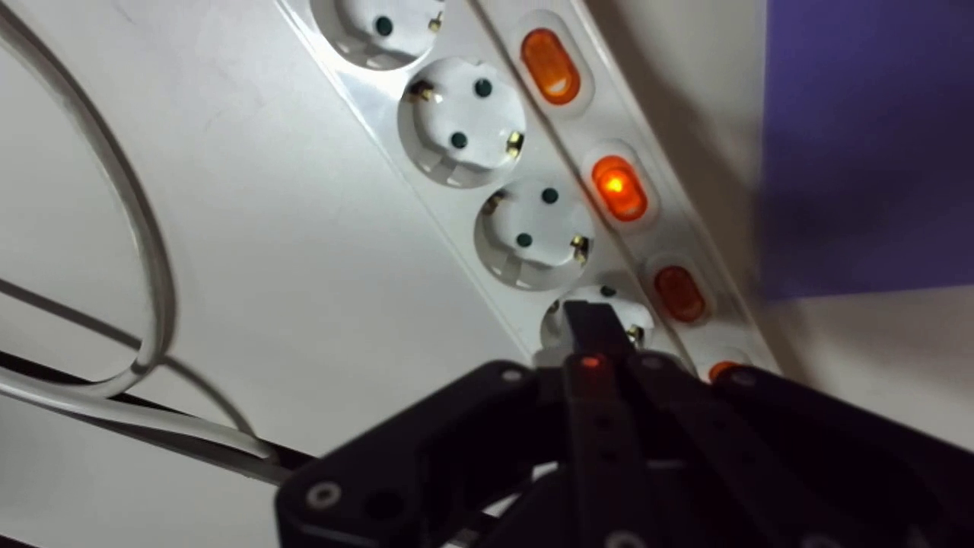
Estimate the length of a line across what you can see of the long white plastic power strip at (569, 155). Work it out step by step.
True size ~ 7.4 cm
Endpoints: (447, 242), (638, 106)
Size in the image = sqrt((638 - 447)**2 + (242 - 106)**2) = 234 px
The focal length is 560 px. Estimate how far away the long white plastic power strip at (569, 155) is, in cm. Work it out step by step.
Depth = focal length * true size / size in the image = 560 * 7.4 / 234 = 17.7 cm
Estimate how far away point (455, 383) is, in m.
0.117
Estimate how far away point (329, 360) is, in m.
0.269
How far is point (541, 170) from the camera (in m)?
0.176
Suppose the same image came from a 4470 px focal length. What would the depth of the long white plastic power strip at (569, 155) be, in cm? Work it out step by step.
Depth = focal length * true size / size in the image = 4470 * 7.4 / 234 = 141.4 cm
